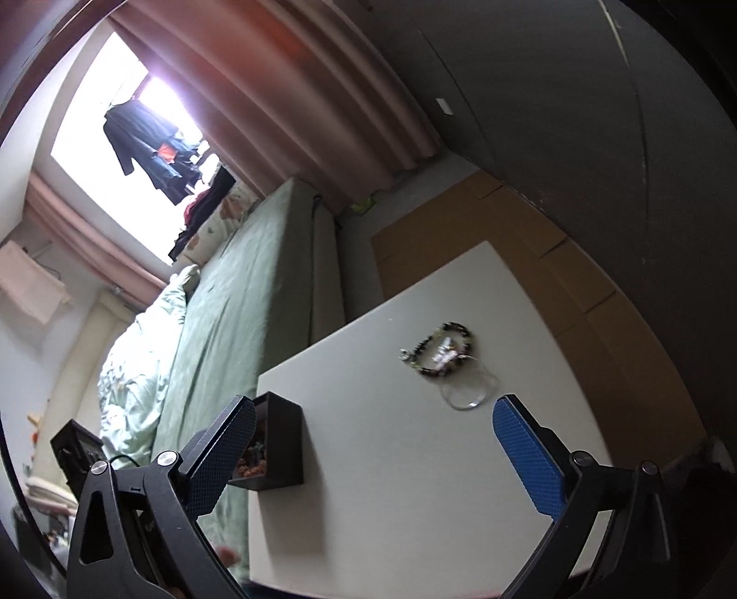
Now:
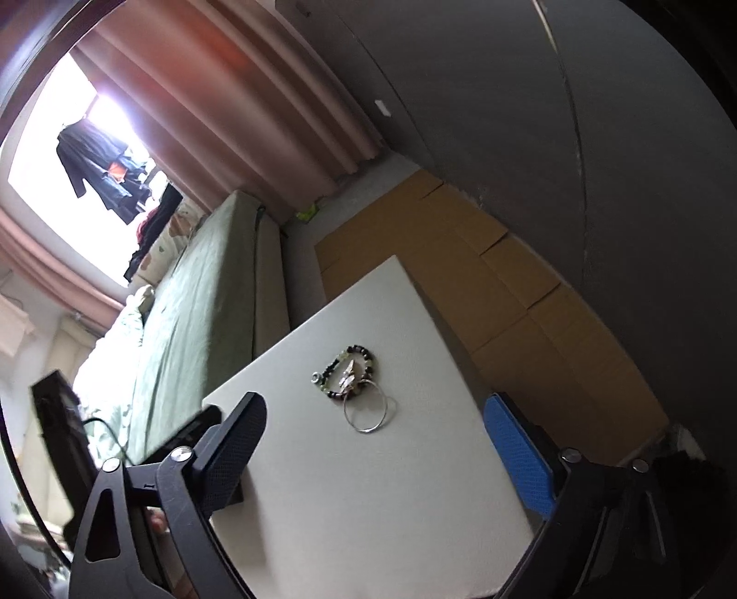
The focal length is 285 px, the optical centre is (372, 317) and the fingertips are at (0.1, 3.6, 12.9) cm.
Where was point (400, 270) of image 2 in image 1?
[495, 255]
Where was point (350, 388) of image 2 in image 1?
[449, 363]
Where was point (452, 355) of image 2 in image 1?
[555, 340]
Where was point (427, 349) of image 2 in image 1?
[529, 330]
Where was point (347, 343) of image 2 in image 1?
[441, 321]
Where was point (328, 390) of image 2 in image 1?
[420, 367]
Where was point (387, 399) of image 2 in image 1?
[487, 376]
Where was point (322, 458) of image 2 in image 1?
[408, 437]
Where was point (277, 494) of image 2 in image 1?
[346, 477]
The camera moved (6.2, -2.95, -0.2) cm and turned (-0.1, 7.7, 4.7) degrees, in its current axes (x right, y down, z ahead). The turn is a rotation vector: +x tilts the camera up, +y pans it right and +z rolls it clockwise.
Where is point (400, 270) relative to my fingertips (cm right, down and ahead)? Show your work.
In image 1: (495, 255)
Lens distortion: too large to triangulate
Depth: about 32.4 cm
Right of the camera: about 3.2 cm
Down from the camera: about -5.5 cm
Offset = (right, down, depth) - fingertips = (3.2, -5.5, 32.4) - (0.1, 3.6, 12.9) = (3.1, -9.1, 19.5) cm
If I closed now, would that point be between the fingertips? no
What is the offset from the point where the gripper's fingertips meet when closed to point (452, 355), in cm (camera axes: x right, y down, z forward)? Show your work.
In image 1: (555, 340)
Lens distortion: too large to triangulate
Depth: about 24.1 cm
Right of the camera: about 6.9 cm
Down from the camera: about 3.4 cm
Offset = (right, down, depth) - fingertips = (6.9, 3.4, 24.1) - (0.1, 3.6, 12.9) = (6.8, -0.2, 11.2) cm
If I closed now, would that point be between the fingertips? no
